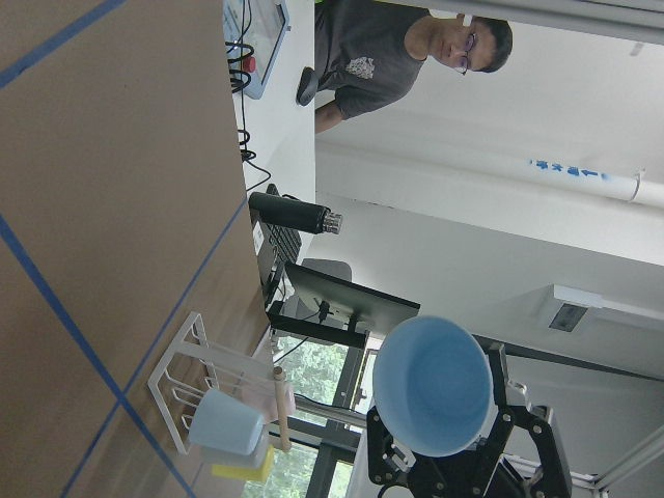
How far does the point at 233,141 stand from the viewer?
2.497ft

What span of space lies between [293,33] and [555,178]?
1.777m

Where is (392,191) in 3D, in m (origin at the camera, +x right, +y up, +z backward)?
(0.316, 0.318, -2.538)

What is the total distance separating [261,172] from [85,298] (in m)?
0.745

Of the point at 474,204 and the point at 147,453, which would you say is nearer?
the point at 147,453

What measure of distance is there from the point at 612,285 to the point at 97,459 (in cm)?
250.4

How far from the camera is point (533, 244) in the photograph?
236.8 cm

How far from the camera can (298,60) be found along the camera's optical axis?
1.263m

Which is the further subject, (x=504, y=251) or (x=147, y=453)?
(x=504, y=251)

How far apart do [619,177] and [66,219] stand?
2611 mm

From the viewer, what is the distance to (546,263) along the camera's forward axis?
243.8cm

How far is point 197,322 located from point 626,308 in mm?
2429

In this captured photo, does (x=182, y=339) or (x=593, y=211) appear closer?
(x=182, y=339)

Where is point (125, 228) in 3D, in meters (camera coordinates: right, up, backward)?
(-0.231, 0.026, -0.537)

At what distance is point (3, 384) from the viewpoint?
0.418 m

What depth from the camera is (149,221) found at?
0.582 meters

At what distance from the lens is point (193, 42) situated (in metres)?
0.583

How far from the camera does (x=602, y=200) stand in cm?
248.5

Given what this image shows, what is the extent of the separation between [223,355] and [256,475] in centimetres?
20.6

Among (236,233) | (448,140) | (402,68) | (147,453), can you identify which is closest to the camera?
(147,453)

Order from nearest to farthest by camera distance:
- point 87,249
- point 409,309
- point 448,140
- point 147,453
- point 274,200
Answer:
point 87,249
point 147,453
point 409,309
point 274,200
point 448,140

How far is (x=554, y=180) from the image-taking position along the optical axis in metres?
2.454

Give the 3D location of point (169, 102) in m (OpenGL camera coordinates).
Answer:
(-0.191, 0.176, -0.566)
